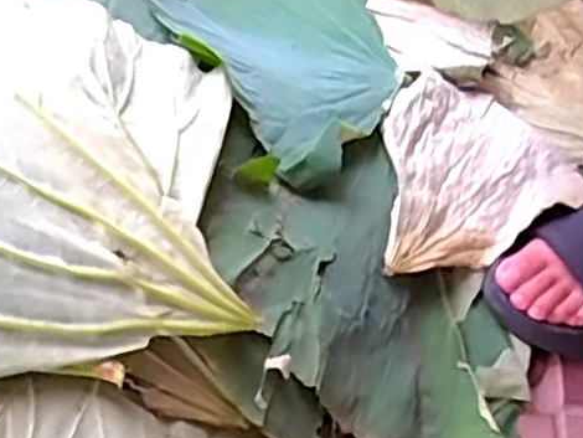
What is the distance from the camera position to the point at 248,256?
56.2 cm

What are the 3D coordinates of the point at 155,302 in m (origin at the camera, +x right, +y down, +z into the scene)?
(-0.077, 0.047, 0.485)

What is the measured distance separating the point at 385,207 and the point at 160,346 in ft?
0.84

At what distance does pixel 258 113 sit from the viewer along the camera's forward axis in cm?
64.7

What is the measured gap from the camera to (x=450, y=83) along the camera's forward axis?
0.80 meters

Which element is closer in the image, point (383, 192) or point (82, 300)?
point (82, 300)

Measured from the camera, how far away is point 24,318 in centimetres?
44.6

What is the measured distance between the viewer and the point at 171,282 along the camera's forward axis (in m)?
0.49

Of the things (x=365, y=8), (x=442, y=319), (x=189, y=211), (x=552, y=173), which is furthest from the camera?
(x=365, y=8)

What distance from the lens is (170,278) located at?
0.49m

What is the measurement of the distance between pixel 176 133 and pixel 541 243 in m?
0.31

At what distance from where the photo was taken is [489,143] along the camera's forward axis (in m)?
0.76

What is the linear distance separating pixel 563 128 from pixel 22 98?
0.50m

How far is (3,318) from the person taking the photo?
1.445 feet

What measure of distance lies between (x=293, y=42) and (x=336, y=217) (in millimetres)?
245

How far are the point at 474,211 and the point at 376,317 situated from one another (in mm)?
148

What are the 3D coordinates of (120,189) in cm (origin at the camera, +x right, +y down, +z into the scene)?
(-10.0, -1.7, 50.1)

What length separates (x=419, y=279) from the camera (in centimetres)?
67.6

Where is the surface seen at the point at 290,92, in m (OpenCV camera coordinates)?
(0.000, -0.103, 0.701)

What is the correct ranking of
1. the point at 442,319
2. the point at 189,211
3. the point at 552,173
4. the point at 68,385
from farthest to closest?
the point at 552,173 > the point at 442,319 > the point at 189,211 > the point at 68,385

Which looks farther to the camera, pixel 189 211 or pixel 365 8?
pixel 365 8

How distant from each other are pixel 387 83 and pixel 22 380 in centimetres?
45.4

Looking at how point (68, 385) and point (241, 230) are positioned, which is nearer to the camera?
point (68, 385)
